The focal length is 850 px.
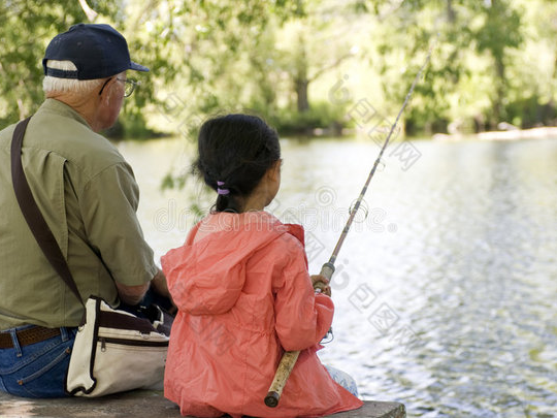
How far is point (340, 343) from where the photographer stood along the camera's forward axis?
21.6 feet

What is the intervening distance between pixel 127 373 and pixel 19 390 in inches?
13.4

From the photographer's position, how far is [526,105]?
3807 centimetres

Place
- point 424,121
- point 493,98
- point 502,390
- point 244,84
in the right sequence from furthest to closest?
point 493,98 → point 244,84 → point 424,121 → point 502,390

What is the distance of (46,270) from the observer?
2373mm

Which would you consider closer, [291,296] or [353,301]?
[291,296]

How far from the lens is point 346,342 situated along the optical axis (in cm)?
661

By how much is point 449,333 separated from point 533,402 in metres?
1.58

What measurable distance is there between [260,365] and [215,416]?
199 millimetres

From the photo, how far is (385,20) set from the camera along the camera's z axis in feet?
25.3

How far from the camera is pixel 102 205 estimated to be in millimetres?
2332

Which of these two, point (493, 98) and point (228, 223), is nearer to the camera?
point (228, 223)

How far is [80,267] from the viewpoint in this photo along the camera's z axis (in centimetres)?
243

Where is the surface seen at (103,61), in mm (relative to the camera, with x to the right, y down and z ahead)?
(-506, -427, 2471)

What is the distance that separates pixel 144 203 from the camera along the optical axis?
46.3 ft

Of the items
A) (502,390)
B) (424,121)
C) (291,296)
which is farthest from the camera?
(424,121)

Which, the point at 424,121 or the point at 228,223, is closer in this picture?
the point at 228,223

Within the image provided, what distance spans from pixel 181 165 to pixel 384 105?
1140 cm

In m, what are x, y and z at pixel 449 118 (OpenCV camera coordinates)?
(7.32, -3.89, 36.65)

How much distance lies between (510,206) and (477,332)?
7426 millimetres

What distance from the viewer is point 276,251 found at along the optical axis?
2135 millimetres

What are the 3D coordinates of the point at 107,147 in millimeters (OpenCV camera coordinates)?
(-477, -173, 2385)

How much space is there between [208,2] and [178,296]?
4.89 m
